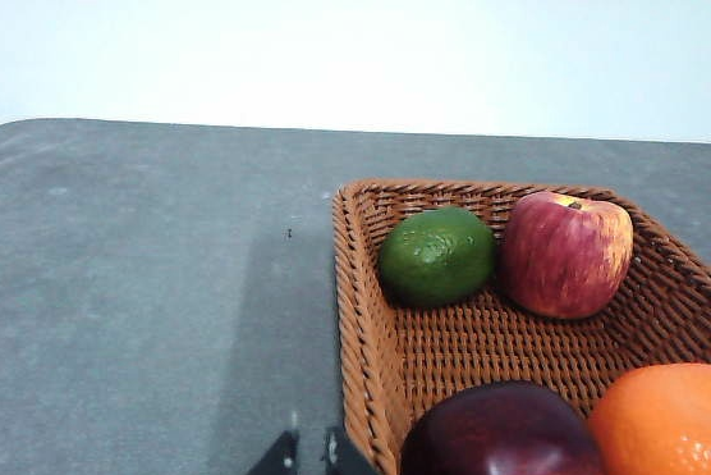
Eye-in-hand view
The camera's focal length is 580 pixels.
The green lime-like fruit: how wide?
1) 7.2 centimeters
2) 3.4 centimeters
Answer:
1
If I'm looking through this camera, how far away is the green lime-like fruit?
1) 96.5 centimeters
2) 32.9 centimeters
3) 56.4 centimeters
4) 19.2 centimeters
Answer:
2
Which of the apple located at (564,256) and the orange located at (650,423) is at the front, depth-wise?
1) the orange
2) the apple
Answer:
1
